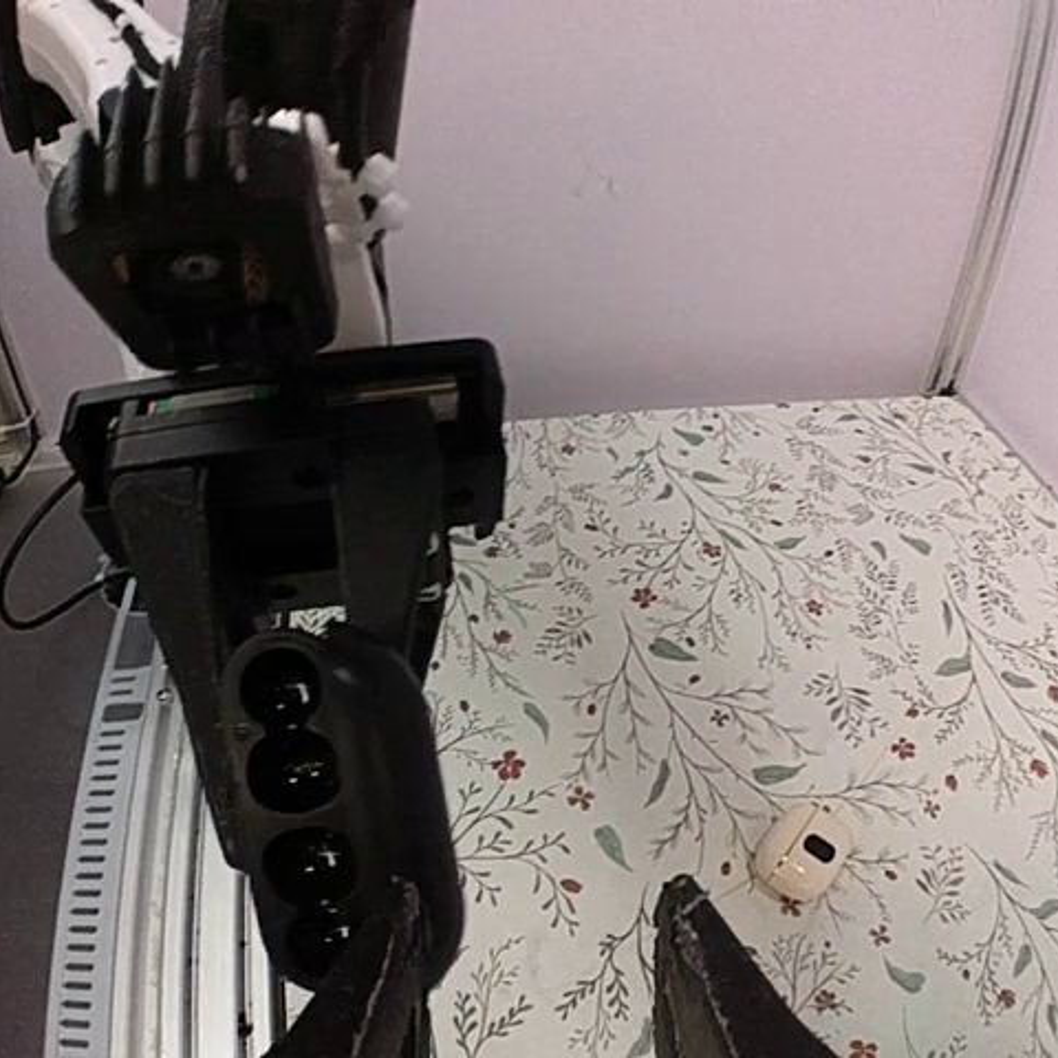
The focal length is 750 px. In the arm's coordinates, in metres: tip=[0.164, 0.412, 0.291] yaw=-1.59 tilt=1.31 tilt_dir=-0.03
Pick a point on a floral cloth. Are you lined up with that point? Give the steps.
Floral cloth: pixel (735, 616)
Spot straight below the gripper: below the image
Error right in the image ≈ 0.148 m
Error up in the image ≈ 0.309 m
Image right, in the arm's axes = (cos(yaw), sin(yaw)) = (cos(-1.59), sin(-1.59)) = (-0.019, -1.000)
Image up, in the arm's axes = (-sin(yaw), cos(yaw)) = (1.000, -0.019)
Move = error right × image right + error up × image up = 0.148 × (-0.019, -1.000) + 0.309 × (1.000, -0.019) = (0.306, -0.154) m
Target = tip + move = (0.164, 0.412) + (0.306, -0.154) = (0.470, 0.258) m
Distance to move = √(0.306² + (-0.154)²) = 0.343 m
Lined up (within 0.02 m)? 0.343 ≥ 0.02, so no
